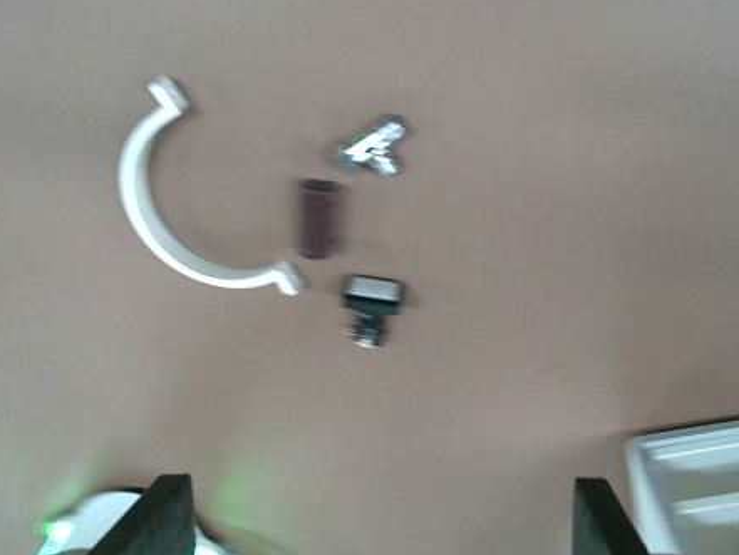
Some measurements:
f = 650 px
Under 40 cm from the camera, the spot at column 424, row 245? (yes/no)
No.
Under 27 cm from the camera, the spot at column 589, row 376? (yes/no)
No.
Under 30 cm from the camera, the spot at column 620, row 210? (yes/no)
No.
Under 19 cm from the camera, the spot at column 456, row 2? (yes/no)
No.
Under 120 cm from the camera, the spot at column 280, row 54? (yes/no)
Yes.
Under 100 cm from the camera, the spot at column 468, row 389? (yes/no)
Yes.
